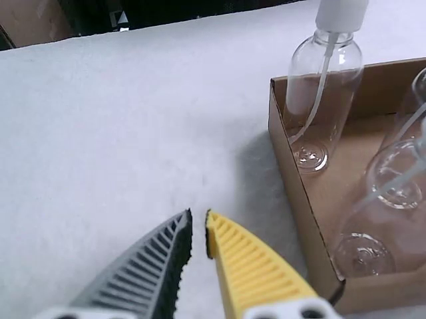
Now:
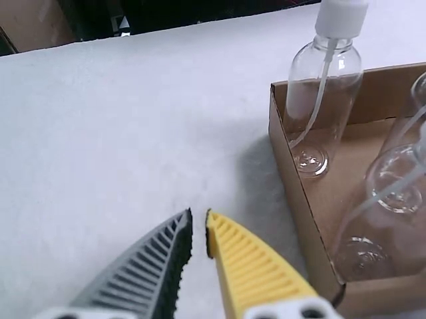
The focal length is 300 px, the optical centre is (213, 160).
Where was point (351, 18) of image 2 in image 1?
[352, 12]
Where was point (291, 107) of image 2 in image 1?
[291, 102]
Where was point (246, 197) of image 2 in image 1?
[246, 193]
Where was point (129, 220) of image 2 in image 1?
[128, 216]
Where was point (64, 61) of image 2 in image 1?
[62, 57]
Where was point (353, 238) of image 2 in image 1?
[353, 234]
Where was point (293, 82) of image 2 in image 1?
[293, 77]
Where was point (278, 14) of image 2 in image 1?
[278, 9]
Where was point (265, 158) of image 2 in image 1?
[264, 154]
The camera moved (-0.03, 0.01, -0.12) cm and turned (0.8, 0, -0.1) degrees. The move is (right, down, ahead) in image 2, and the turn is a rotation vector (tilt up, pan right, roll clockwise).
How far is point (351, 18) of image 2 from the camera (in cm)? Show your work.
Same point in image 1: (352, 12)
Lens distortion: small
With the camera's turn undone = (352, 12) rotated by (-0.8, 0, 0.1) degrees = (351, 17)
Parallax in y = 17 - 18 = -1 px, too small to triangulate
Estimated depth ≈ 15.1 cm
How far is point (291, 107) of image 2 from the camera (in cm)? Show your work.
Same point in image 1: (291, 102)
Lens distortion: small
With the camera's turn undone = (291, 102) rotated by (-0.8, 0, 0.1) degrees = (291, 106)
Parallax in y = 106 - 107 = -1 px, too small to triangulate
Estimated depth ≈ 19.3 cm
